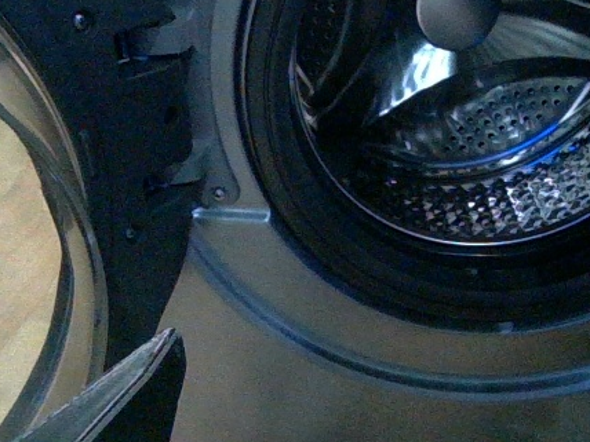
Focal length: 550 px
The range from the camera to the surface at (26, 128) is 8.1 in.
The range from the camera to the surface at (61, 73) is 10.9 in.
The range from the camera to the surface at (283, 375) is 20.3 in.
